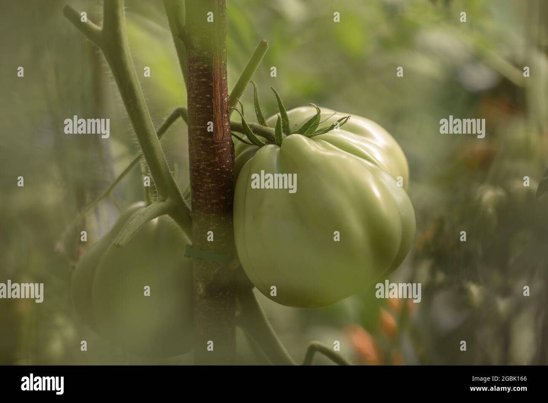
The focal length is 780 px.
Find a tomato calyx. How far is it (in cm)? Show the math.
Position in the image: (281, 125)
Endpoints: (230, 125), (347, 120)
Apparent span = √((347 − 230)² + (125 − 120)²) = 117 px
Physical span ≈ 5.8 cm
Distance = focal length × physical span / apparent span = 780 × 5.8 / 117 = 38.7 cm
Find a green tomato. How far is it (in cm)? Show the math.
Position in the image: (323, 210)
Endpoints: (265, 294), (382, 128)
Apparent span = √((382 − 265)² + (294 − 128)²) = 203 px
Physical span ≈ 9.4 cm
Distance = focal length × physical span / apparent span = 780 × 9.4 / 203 = 36.1 cm
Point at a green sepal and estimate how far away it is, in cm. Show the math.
Position in the image: (283, 114)
Endpoints: (272, 87), (288, 135)
Apparent span = √((288 − 272)² + (135 − 87)²) = 51 px
Physical span ≈ 2.5 cm
Distance = focal length × physical span / apparent span = 780 × 2.5 / 51 = 38.2 cm
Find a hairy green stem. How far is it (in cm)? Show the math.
Position in the image: (143, 220)
Endpoints: (114, 243), (170, 201)
Apparent span = √((170 − 114)² + (243 − 201)²) = 70 px
Physical span ≈ 3.3 cm
Distance = focal length × physical span / apparent span = 780 × 3.3 / 70 = 36.8 cm
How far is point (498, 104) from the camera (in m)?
0.553
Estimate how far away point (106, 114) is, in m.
0.528
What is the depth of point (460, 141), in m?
0.551
